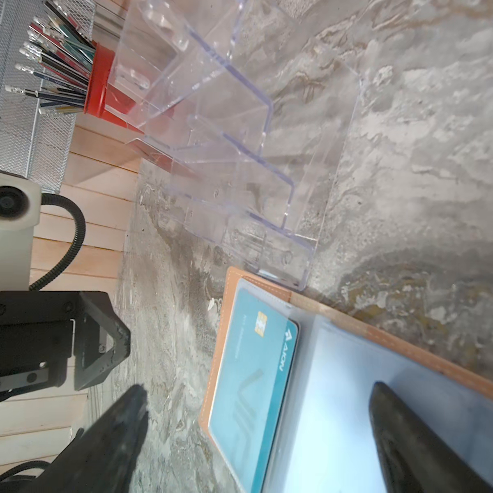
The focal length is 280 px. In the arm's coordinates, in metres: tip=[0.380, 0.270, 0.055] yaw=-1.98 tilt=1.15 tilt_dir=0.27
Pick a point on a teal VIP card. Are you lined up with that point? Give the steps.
Teal VIP card: at (260, 334)
Where the gripper would land if it went straight down: (334, 391)
Error right in the picture ≈ -0.046 m
Error up in the picture ≈ 0.023 m
Picture right, in the arm's axes = (cos(yaw), sin(yaw)) = (cos(-1.98), sin(-1.98)) = (-0.398, -0.917)
Picture up, in the arm's axes = (-sin(yaw), cos(yaw)) = (0.917, -0.398)
Move = error right × picture right + error up × picture up = -0.046 × (-0.398, -0.917) + 0.023 × (0.917, -0.398) = (0.039, 0.033) m
Target = tip + move = (0.380, 0.270) + (0.039, 0.033) = (0.419, 0.303) m
Distance to move = √(0.039² + 0.033²) = 0.051 m
Lined up (within 0.02 m)? 0.051 ≥ 0.02, so no
